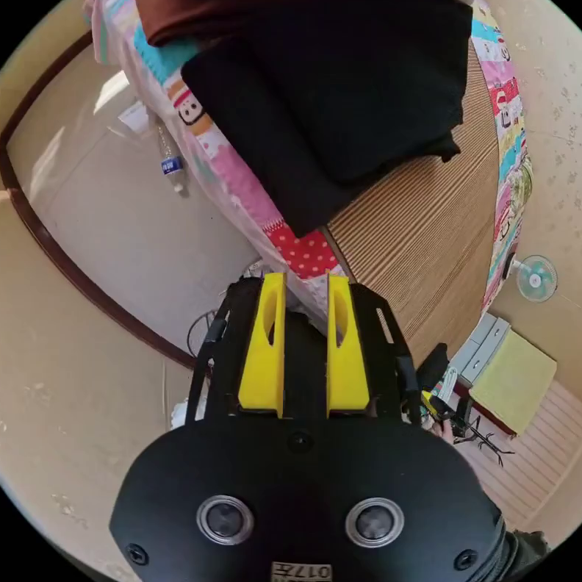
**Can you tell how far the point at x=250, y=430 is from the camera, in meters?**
Depth: 0.051m.

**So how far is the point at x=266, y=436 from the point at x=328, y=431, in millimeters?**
About 17mm apart.

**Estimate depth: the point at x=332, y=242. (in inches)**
The point at x=332, y=242 sits about 11.9in away.

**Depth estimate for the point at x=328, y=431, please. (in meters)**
0.049m or so.

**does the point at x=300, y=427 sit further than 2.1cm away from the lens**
yes

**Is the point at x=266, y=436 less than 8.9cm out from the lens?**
yes

